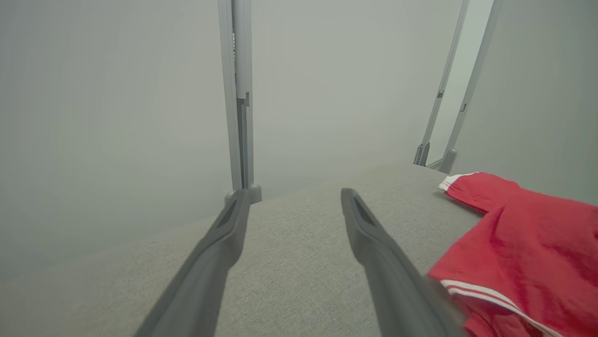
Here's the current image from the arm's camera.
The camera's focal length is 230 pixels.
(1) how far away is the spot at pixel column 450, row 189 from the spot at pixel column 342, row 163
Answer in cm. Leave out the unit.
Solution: 49
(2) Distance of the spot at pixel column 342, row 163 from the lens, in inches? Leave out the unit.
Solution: 35
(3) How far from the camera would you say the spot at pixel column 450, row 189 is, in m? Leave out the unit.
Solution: 0.41
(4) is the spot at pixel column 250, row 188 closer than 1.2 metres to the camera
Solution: yes
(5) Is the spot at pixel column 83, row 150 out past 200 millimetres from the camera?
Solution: yes
